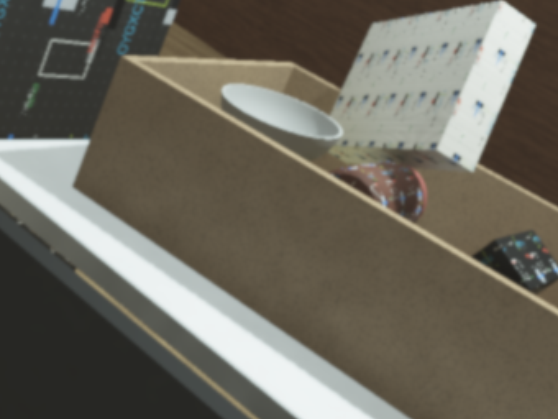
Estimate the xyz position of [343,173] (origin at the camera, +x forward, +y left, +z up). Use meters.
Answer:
(1.064, -0.071, 0.039)

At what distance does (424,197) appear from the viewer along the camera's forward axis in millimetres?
1161

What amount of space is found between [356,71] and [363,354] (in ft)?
1.486

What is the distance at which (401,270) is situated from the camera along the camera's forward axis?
3.176ft

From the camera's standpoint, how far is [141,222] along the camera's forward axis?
1.118 metres

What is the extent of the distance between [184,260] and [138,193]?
95 mm

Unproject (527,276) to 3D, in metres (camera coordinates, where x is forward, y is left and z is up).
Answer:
(0.980, -0.248, -0.067)

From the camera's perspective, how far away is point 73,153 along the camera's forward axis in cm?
125.9

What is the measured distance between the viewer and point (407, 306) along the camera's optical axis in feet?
3.179

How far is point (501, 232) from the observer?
1.312m

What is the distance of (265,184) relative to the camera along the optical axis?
103.4 cm

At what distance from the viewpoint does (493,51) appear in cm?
108.0

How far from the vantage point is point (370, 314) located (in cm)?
99.0

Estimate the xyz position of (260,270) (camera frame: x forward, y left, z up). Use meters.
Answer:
(1.048, 0.019, -0.063)

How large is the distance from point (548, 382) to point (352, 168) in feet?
1.004

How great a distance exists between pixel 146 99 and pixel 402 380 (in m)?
0.413
